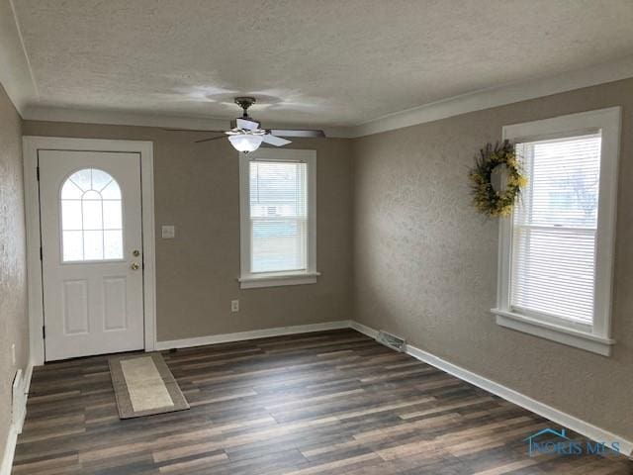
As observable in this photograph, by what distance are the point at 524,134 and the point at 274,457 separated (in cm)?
278

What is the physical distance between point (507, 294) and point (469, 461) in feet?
4.55

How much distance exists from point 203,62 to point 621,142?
2.55 metres

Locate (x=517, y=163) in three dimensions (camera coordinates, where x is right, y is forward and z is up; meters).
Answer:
(1.47, 3.79, 0.54)

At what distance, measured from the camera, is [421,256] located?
16.2 feet

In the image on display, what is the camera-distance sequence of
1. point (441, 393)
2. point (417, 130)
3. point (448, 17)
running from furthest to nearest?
point (417, 130), point (441, 393), point (448, 17)

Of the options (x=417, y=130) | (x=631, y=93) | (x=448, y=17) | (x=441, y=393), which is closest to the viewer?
(x=448, y=17)

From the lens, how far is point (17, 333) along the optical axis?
12.0ft

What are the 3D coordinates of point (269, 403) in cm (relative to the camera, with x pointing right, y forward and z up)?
(-36, 393, -126)

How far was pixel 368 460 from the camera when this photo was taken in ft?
10.1

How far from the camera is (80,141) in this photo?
4844 mm

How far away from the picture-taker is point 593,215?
3.31 meters

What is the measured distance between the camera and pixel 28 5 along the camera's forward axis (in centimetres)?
220

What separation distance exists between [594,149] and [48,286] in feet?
15.3

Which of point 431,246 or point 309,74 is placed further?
point 431,246

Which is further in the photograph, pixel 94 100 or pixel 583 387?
pixel 94 100

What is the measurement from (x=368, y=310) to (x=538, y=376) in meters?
2.41

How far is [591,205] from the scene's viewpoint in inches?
131

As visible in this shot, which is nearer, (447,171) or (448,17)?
(448,17)

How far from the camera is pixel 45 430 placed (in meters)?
3.45

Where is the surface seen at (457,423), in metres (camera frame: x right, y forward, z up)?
(0.97, 3.58, -1.28)

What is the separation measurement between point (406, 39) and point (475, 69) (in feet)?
2.83

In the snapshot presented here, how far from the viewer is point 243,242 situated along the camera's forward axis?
560 cm
